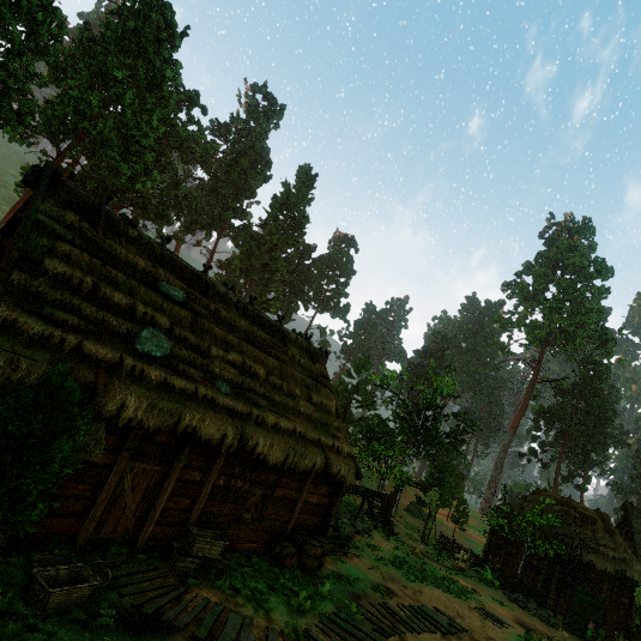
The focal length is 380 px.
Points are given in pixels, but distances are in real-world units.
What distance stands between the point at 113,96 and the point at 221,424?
30.8 meters

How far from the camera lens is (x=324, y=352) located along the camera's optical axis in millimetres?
19049

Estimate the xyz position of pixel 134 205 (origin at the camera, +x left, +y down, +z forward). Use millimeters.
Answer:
(17868, -10974, 38893)

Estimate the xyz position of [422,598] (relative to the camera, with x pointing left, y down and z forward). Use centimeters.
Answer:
(-388, 1059, 1380)

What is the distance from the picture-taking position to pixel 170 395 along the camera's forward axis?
377 inches

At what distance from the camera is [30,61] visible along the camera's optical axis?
28439 millimetres

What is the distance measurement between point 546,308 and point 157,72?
59072 mm

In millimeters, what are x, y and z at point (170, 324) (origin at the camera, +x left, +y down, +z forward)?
(4235, 146, 11189)

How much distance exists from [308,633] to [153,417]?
6159 mm

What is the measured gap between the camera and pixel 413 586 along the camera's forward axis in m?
14.5

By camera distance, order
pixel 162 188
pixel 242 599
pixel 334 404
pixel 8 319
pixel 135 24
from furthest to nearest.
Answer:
pixel 162 188, pixel 135 24, pixel 334 404, pixel 242 599, pixel 8 319

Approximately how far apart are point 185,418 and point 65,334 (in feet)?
10.1

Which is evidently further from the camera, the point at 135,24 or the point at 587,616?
the point at 135,24

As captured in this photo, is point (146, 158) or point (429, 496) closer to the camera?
point (429, 496)

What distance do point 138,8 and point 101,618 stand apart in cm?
4116

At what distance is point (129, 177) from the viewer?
32.8m

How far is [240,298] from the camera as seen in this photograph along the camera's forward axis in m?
15.0

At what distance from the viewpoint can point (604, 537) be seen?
22256mm

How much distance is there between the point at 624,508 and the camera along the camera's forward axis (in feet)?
87.5

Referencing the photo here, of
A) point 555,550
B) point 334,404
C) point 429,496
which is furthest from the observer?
point 429,496

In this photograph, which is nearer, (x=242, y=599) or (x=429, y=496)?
(x=242, y=599)

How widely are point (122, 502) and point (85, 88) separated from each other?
3787cm

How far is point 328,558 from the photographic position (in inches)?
569
